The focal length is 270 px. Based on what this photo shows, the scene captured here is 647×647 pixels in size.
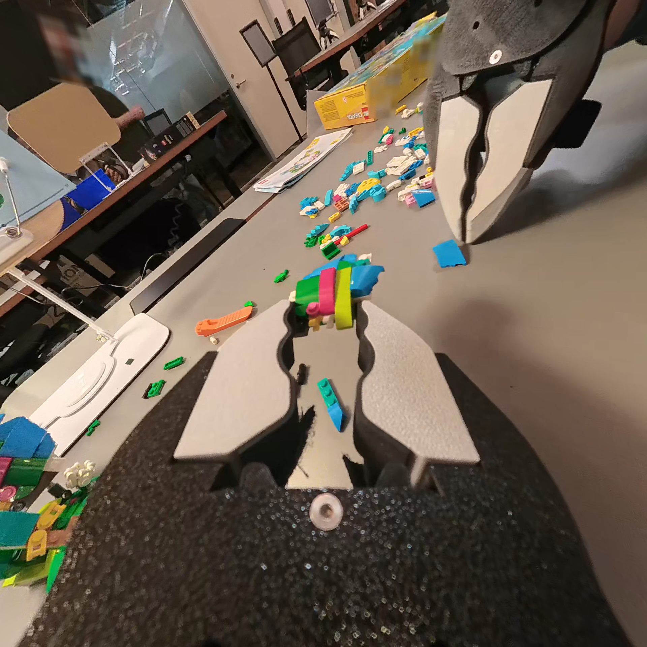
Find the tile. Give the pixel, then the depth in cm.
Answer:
(449, 254), 20.4 cm

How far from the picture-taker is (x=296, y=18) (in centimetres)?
348.5

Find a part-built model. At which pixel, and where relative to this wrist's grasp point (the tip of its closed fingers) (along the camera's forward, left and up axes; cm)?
[21,490], offset (2.7, 19.0, -11.4)

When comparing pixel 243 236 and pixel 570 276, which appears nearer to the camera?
pixel 570 276

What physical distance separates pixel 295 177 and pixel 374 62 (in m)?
0.310

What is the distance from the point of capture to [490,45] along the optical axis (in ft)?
0.503

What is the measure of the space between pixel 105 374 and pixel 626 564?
17.76 inches

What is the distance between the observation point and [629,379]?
117 mm

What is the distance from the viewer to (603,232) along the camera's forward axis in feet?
0.539

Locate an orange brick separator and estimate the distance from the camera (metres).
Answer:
(224, 320), 0.298 metres

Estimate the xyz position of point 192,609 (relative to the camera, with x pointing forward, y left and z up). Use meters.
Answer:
(0.039, 0.019, -0.041)

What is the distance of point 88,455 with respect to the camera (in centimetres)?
26.5

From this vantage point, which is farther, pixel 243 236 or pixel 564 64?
pixel 243 236

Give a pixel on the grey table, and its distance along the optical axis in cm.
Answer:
(525, 350), 14.4 cm

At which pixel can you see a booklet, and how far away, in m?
(304, 161), 0.554 m

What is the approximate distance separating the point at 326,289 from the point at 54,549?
0.265 m

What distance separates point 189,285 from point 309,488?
37.4 centimetres

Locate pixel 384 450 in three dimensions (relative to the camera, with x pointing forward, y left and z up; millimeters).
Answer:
(69, -15, -32)

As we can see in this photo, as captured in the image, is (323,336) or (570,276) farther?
(323,336)

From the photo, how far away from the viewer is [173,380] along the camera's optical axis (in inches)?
11.06

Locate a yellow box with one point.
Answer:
(371, 101)

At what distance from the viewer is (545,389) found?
129 millimetres

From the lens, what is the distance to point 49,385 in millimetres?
432
